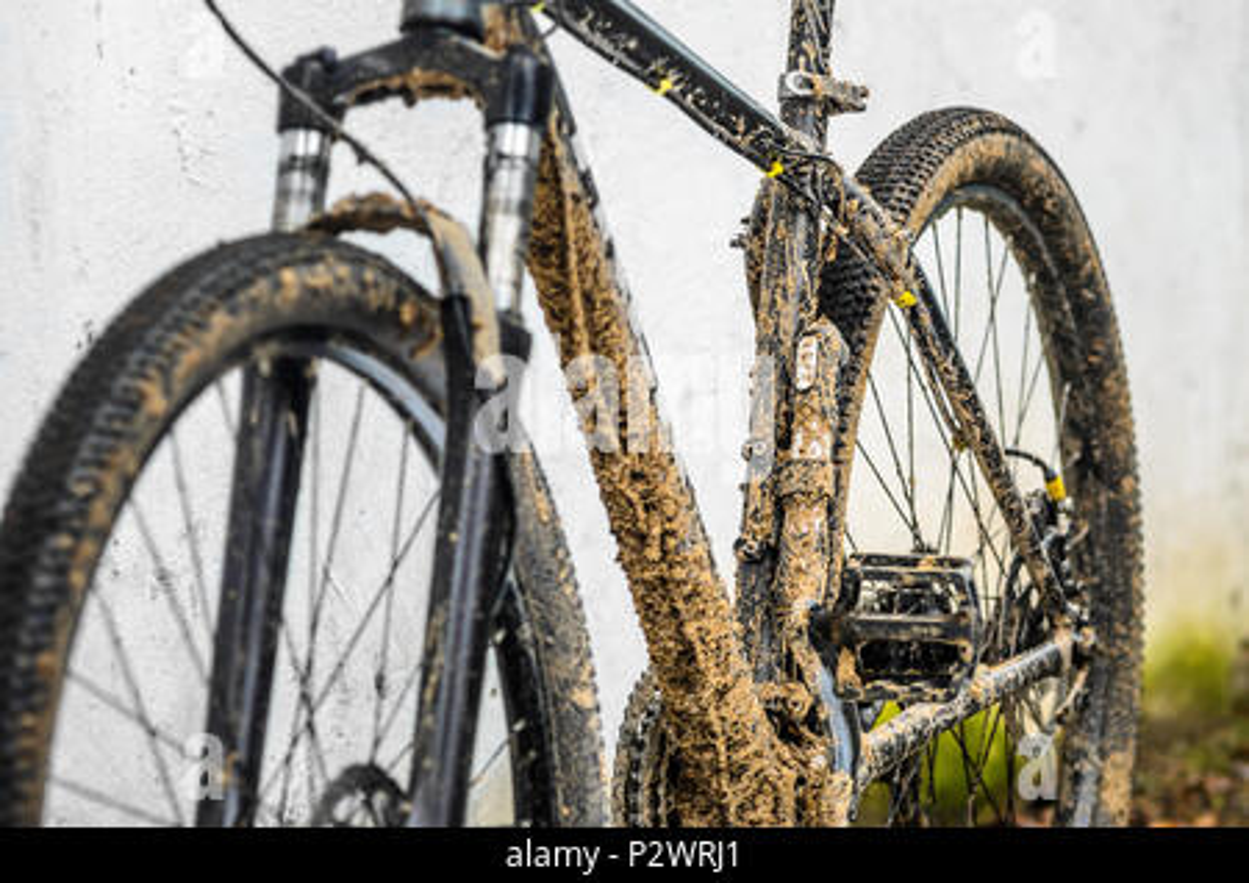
Between the bicycle pedal near column 900, row 628 and the suspension fork near column 470, row 459, the one more in the foreground is the suspension fork.
